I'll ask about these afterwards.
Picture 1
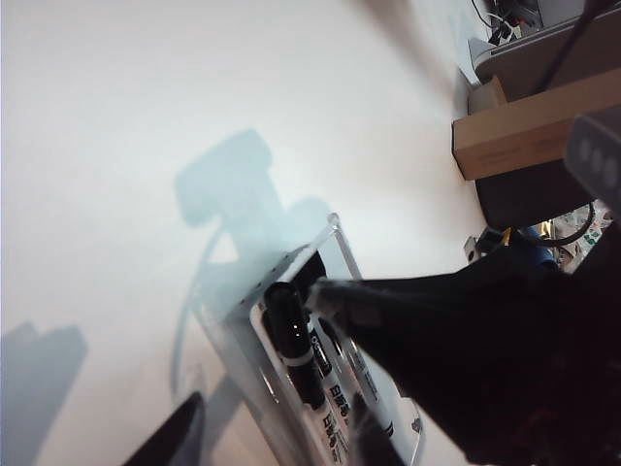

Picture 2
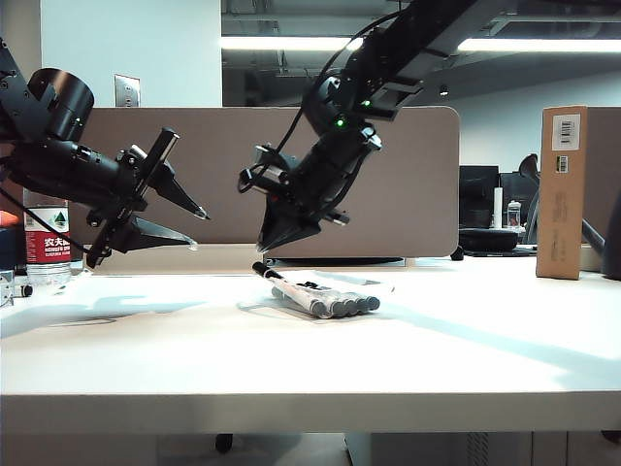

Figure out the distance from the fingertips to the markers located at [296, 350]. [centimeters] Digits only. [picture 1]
9.4

